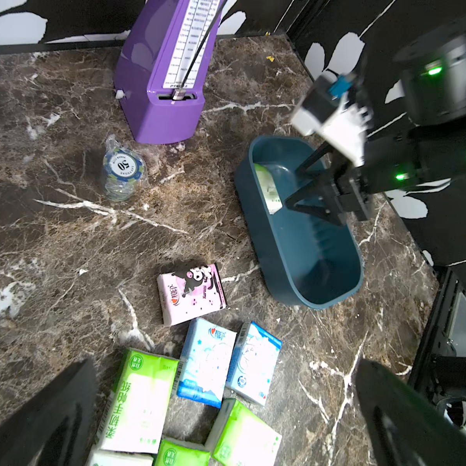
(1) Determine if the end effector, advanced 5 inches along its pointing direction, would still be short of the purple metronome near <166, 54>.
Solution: yep
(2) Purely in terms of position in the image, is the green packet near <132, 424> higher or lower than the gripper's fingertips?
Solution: lower
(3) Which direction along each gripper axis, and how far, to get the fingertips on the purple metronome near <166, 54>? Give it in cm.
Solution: left 6.9 centimetres, then up 11.5 centimetres, then forward 26.7 centimetres
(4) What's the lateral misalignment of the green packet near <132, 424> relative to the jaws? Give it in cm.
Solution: left 8.7 centimetres
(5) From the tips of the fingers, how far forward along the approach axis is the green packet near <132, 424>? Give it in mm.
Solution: 70 millimetres
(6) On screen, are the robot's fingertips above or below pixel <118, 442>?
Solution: above
